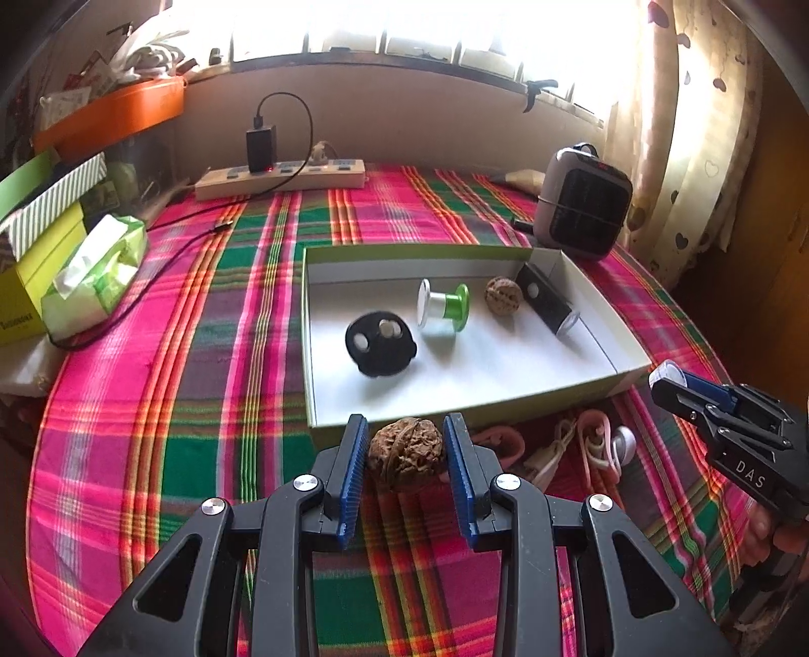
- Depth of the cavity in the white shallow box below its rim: 0.033 m
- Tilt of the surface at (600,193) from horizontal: 83 degrees
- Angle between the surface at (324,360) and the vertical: 87 degrees
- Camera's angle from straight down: 45 degrees
